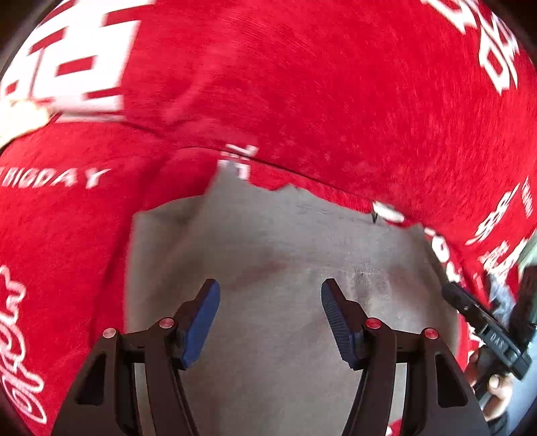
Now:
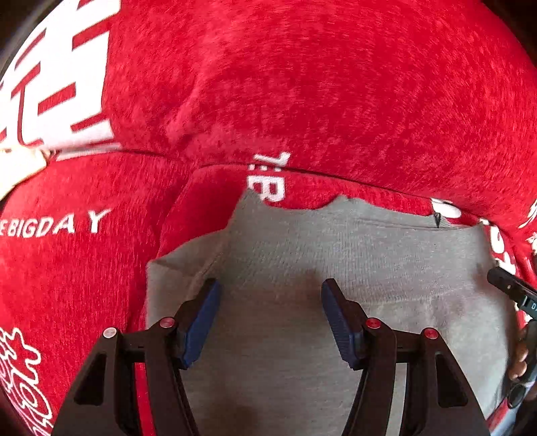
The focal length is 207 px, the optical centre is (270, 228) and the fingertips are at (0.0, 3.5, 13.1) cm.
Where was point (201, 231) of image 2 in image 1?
[178, 195]
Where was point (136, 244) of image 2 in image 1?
[125, 200]
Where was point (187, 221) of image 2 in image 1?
[168, 186]
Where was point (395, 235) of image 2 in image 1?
[333, 223]
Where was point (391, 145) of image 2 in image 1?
[335, 151]
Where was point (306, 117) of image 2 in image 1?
[272, 122]
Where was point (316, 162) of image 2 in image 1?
[275, 156]
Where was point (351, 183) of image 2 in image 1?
[301, 176]
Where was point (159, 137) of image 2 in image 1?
[156, 118]
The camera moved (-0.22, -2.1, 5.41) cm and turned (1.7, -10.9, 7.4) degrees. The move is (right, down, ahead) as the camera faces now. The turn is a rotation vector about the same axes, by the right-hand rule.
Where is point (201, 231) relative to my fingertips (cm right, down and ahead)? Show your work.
In image 1: (178, 195)
Lens distortion: too large to triangulate
Estimated depth ~ 17.2 cm
Right of the camera ~ -5.9 cm
Down from the camera ~ 0.3 cm
From the fingertips = (right, down, depth) - fingertips = (-5.9, 0.3, 17.2) - (0.0, 3.5, 13.1) = (-5.9, -3.2, 4.1) cm
Would closing now pinch that exact spot? no
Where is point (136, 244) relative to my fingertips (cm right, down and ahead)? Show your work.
In image 1: (125, 200)
Lens distortion: too large to triangulate
Estimated depth ~ 16.1 cm
Right of the camera ~ -12.2 cm
Down from the camera ~ 1.4 cm
From the fingertips = (right, down, depth) - fingertips = (-12.2, 1.4, 16.1) - (0.0, 3.5, 13.1) = (-12.2, -2.1, 3.0) cm
Would closing now pinch that exact spot? no
